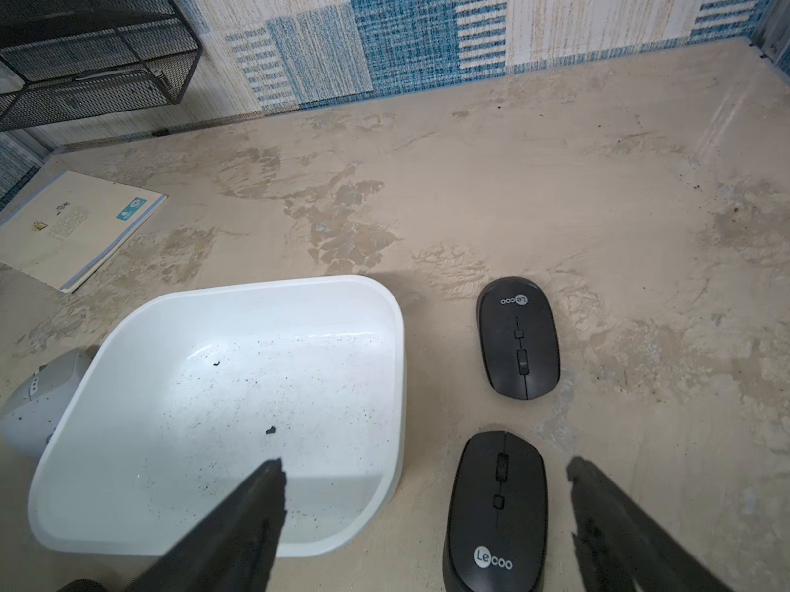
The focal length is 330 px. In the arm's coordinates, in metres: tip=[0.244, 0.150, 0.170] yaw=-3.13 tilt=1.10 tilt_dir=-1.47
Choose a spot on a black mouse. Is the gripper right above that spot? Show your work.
Black mouse: pixel (497, 511)
Where the gripper would land: (464, 519)
Gap right in the picture ≈ 0.020 m
Gap up in the picture ≈ 0.003 m
Picture right, in the arm's axes = (cos(yaw), sin(yaw)) = (cos(-3.13), sin(-3.13)) = (-1.000, -0.012)
Picture up, in the arm's axes = (-sin(yaw), cos(yaw)) = (0.012, -1.000)
Move = gap right * picture right + gap up * picture up = 0.020 * (-1.000, -0.012) + 0.003 * (0.012, -1.000) = (-0.020, -0.003) m
Target = tip + move = (0.244, 0.150) + (-0.020, -0.003) = (0.224, 0.147) m
Length of the move = sqrt((-0.020)^2 + (-0.003)^2) = 0.02022 m
Lined up (within 0.02 m)? 0.02022 >= 0.02, so no
